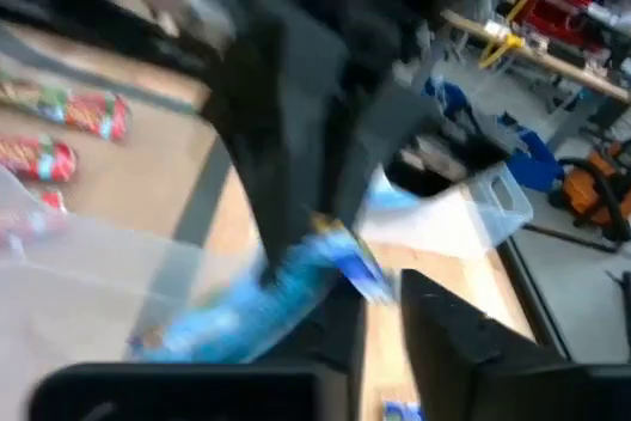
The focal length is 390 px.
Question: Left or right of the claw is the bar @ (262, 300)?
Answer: left

